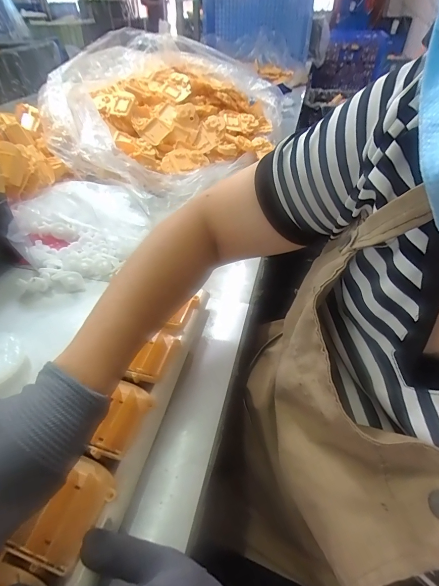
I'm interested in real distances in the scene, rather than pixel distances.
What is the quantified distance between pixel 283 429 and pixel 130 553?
0.143m

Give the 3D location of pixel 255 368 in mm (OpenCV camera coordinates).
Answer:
(47, 99, 423)

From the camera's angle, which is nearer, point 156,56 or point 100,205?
point 100,205

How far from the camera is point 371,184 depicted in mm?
213

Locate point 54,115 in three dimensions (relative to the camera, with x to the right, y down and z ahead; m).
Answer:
(-0.338, -0.363, 0.658)

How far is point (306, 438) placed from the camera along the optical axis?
0.252 metres

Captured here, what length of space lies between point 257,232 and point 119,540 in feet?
0.877

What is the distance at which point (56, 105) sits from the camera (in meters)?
0.673

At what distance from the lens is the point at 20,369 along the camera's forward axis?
14.08 inches

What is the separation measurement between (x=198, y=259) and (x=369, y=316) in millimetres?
155

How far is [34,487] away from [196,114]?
2.749 ft

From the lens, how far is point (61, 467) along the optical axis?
20.2 cm

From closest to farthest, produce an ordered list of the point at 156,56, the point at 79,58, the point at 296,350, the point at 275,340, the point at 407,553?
the point at 407,553 → the point at 296,350 → the point at 275,340 → the point at 79,58 → the point at 156,56

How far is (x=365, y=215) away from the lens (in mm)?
234

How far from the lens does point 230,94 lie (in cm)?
96.2

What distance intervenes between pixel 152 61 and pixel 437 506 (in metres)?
1.063

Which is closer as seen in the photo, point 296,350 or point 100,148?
point 296,350

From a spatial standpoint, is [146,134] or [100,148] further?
[146,134]

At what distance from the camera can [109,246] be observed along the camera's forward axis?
0.513 metres

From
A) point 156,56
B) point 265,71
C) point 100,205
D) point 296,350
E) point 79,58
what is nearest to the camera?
point 296,350

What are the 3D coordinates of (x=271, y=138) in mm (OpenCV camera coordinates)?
(146, -431, 897)

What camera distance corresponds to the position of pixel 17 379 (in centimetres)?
35.2

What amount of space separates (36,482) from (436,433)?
237 millimetres
